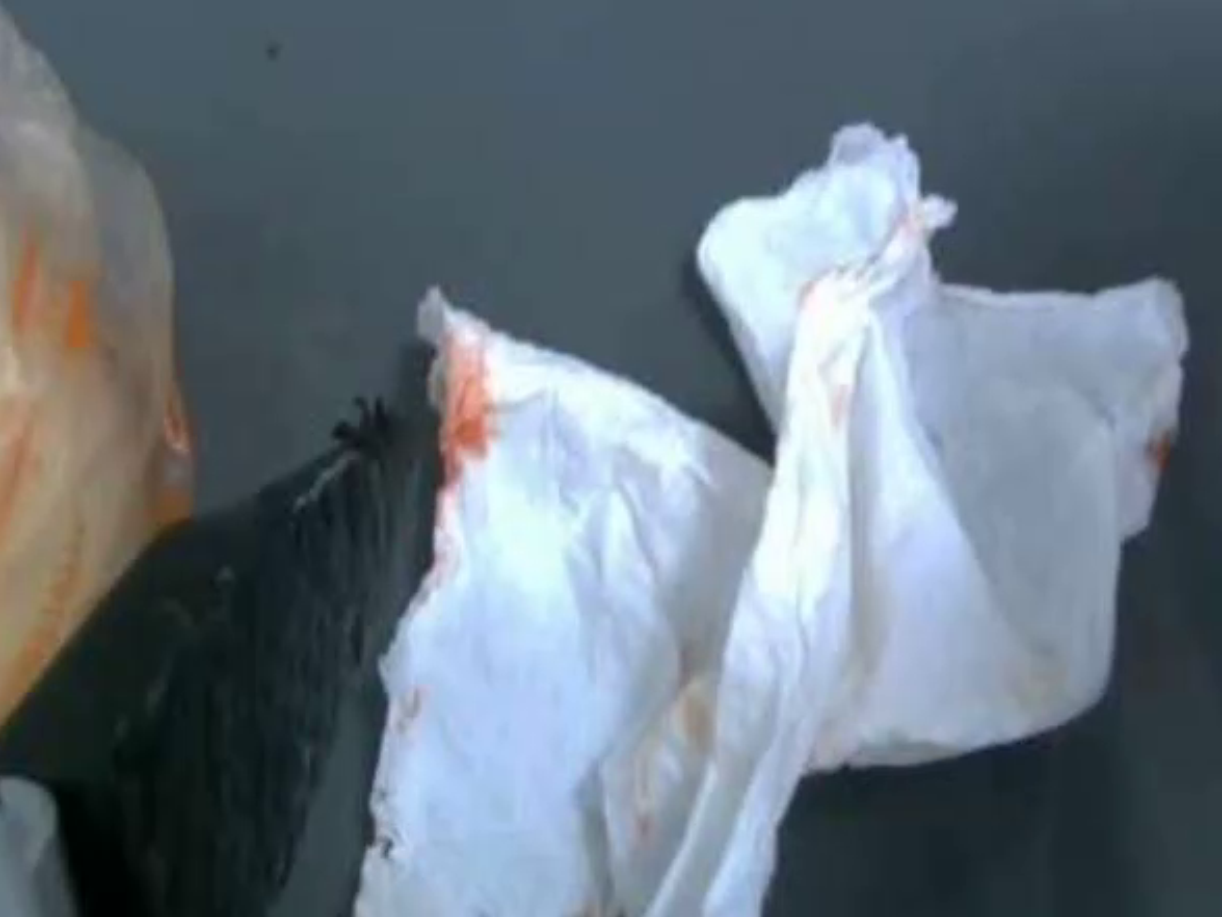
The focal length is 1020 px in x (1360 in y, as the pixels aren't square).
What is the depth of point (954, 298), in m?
0.172
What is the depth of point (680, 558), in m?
0.132
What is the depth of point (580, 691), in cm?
12.3
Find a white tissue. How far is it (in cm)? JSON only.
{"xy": [657, 626], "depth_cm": 12.7}
